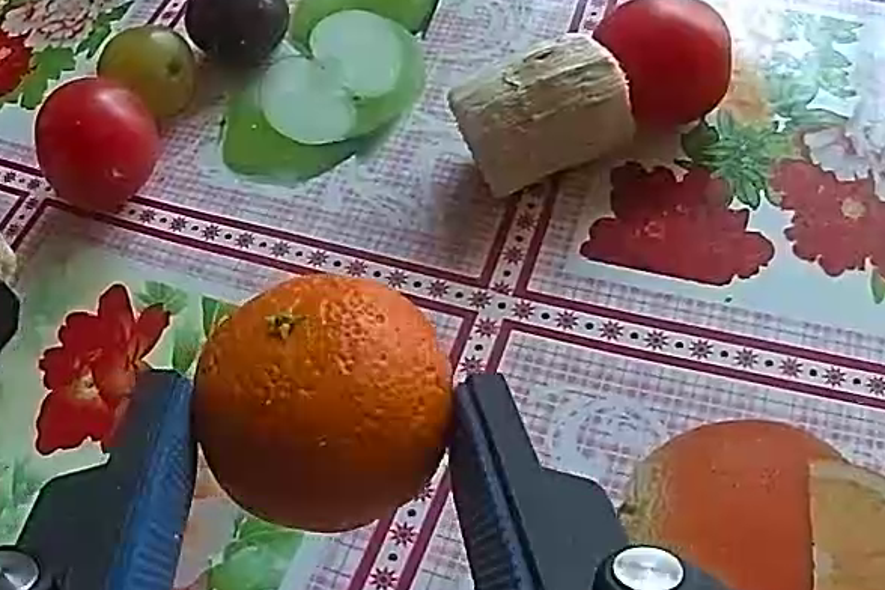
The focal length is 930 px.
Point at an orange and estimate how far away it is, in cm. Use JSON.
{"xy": [321, 396], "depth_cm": 11.0}
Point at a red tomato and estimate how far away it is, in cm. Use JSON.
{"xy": [672, 42], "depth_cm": 19.3}
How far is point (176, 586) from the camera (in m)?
0.16
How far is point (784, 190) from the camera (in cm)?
19.0
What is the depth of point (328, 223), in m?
0.21
